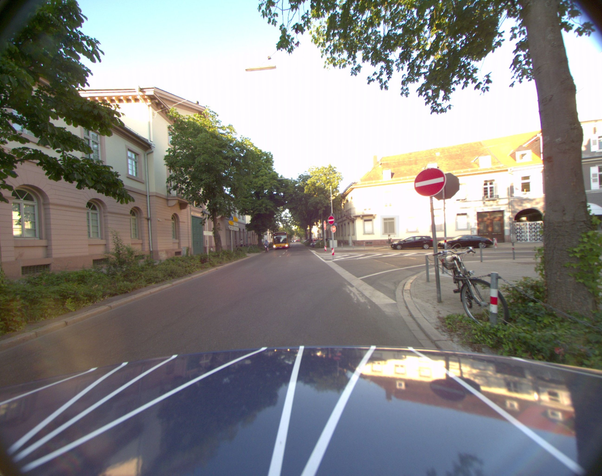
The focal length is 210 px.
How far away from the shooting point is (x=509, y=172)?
23.5 meters

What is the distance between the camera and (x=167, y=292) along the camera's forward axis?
304 inches

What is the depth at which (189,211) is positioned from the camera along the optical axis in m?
22.3

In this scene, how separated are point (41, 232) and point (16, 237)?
811mm

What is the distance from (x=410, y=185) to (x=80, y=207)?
30.7 meters

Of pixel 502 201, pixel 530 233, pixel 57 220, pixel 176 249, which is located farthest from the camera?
pixel 530 233

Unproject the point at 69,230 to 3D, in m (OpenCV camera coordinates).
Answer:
(-12.12, -0.53, 11.02)

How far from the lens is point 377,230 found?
93.8 ft

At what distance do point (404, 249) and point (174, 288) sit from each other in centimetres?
2316

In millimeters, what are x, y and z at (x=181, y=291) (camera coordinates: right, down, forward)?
(-4383, 1863, 7675)

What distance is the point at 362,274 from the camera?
9104 mm

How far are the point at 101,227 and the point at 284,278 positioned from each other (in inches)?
498

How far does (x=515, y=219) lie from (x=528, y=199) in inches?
93.6

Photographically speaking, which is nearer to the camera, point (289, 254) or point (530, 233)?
point (289, 254)

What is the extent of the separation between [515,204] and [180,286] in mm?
32738

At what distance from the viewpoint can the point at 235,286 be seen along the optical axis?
795 cm

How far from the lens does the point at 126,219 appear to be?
14.7 metres

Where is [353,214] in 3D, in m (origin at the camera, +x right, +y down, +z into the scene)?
(7.64, -3.91, 31.74)

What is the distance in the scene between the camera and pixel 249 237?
174 feet

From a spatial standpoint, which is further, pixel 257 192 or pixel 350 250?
pixel 257 192

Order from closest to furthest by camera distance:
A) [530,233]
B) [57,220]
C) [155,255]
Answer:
[57,220], [155,255], [530,233]

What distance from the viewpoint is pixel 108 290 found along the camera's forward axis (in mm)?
6919

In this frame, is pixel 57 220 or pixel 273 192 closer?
pixel 57 220
